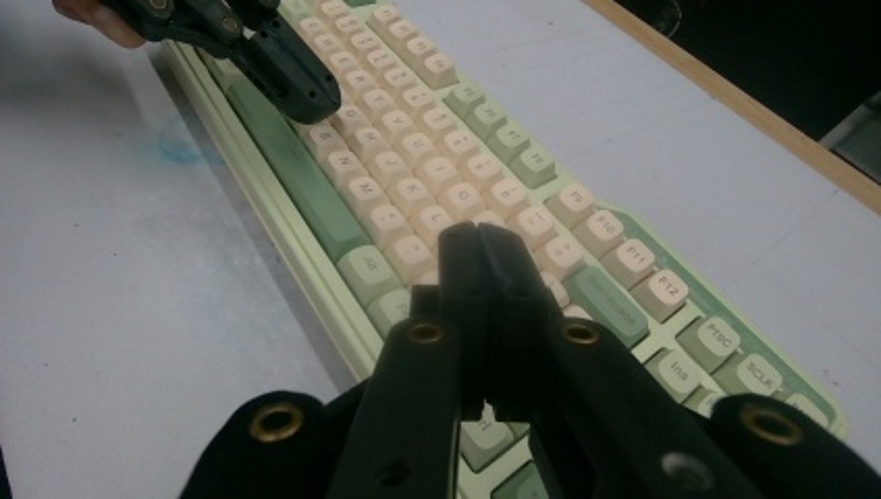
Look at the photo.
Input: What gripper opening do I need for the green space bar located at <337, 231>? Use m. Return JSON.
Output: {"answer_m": 0.017}
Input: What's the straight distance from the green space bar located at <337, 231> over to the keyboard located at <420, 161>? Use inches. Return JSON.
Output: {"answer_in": 2.4}
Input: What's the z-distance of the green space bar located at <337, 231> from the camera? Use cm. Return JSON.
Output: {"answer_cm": 18.4}
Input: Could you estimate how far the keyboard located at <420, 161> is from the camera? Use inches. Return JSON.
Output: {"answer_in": 8.6}
